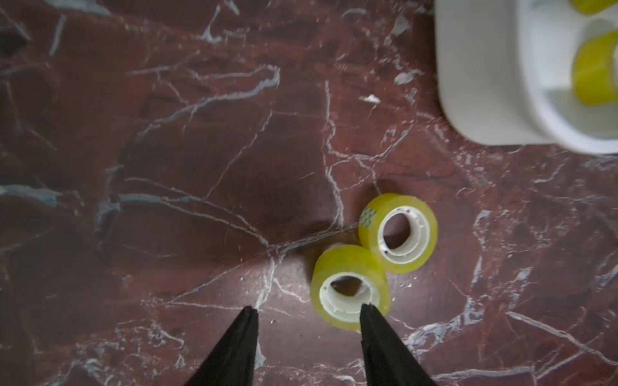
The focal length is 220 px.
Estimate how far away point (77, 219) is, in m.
0.128
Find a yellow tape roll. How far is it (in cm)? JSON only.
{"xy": [402, 259], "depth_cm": 14.3}
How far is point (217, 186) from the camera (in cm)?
13.8
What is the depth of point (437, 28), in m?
0.137
